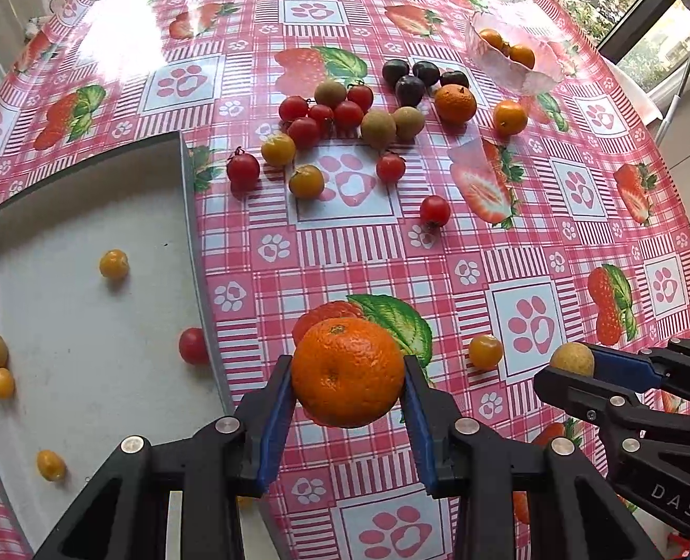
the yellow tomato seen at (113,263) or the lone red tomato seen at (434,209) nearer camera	The yellow tomato.
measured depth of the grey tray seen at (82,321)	16 centimetres.
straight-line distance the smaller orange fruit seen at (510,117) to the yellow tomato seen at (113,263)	33 centimetres.
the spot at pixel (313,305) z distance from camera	20 centimetres.
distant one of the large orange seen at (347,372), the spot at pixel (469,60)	The spot at pixel (469,60).
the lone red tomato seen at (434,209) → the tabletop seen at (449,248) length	3 centimetres.
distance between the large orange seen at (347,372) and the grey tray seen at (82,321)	19 centimetres.
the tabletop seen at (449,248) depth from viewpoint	22 centimetres.
